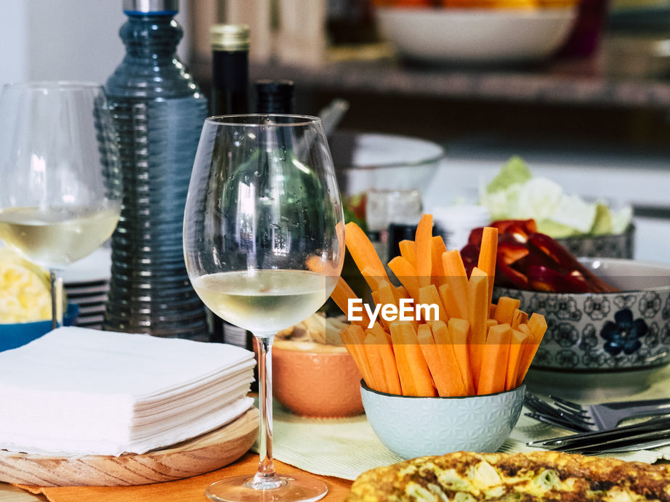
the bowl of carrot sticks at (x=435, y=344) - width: 12.4 centimeters
